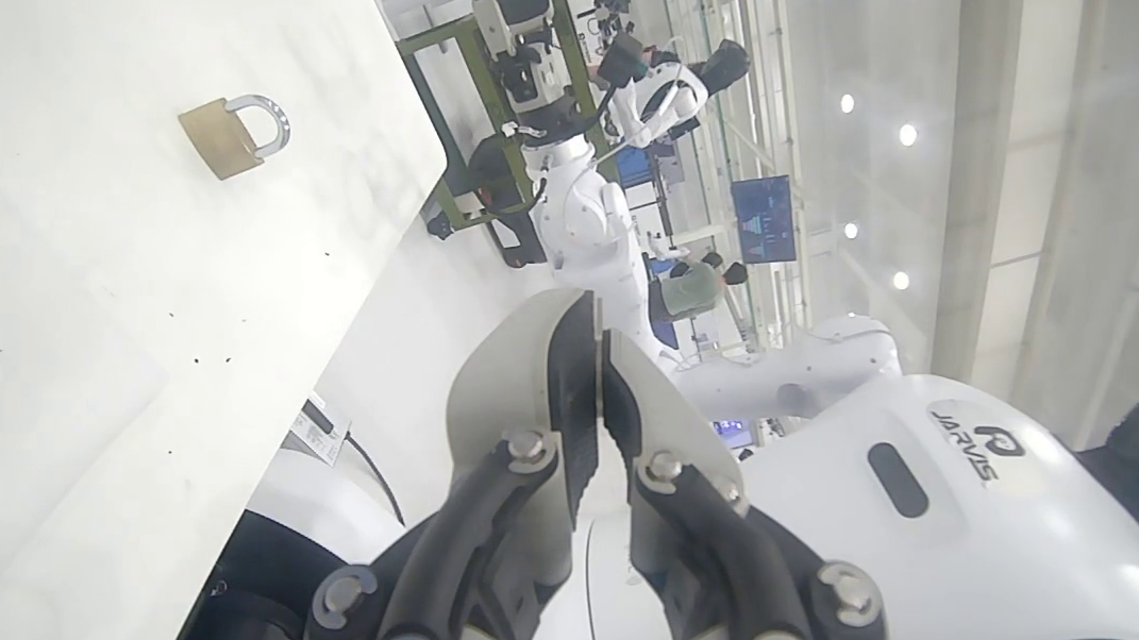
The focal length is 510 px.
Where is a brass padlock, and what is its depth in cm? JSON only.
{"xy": [217, 133], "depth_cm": 31.0}
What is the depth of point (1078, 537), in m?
0.32
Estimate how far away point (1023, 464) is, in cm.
35.2
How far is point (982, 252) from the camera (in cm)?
407.6
